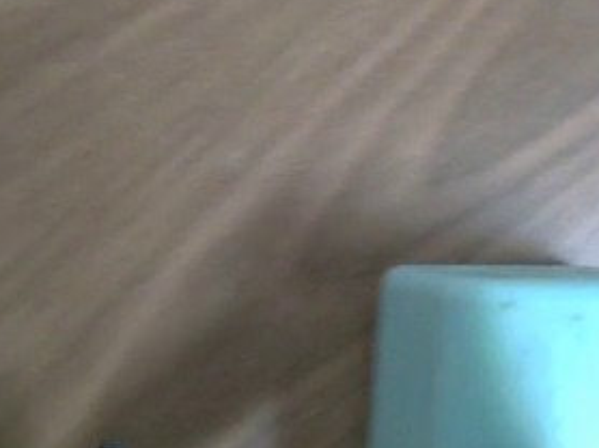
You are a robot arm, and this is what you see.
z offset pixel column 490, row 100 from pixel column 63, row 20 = 2.2 cm
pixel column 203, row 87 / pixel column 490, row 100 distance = 4.4 cm
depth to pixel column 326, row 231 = 11.9 cm
